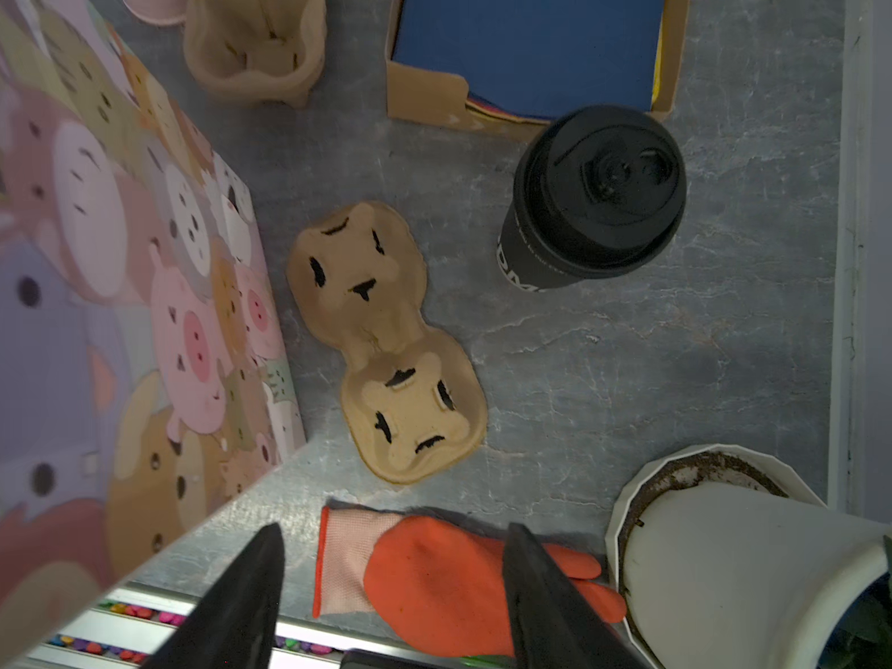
Query: Which side of the brown pulp carrier would I tap, left or right as seen in the image, to move it closer to the takeout coffee?
Result: Left.
Query: Which way, right or left in the camera's view, would the brown pulp carrier move if kicked on the side turned toward the takeout coffee?
Result: Left.
Query: Sweeping your gaze up the frame from its lower edge, which would you notice first, the brown pulp carrier or the takeout coffee?
Result: The brown pulp carrier.
Query: Suppose a lens blur is added that grows stronger with distance from the camera. Which of the brown pulp carrier or the takeout coffee would be more blurred?
Result: The brown pulp carrier.
Query: Within the frame, could more equal-width items be lined up side by side to the right of the white plant pot at <726, 561> than to its left?
Result: No.
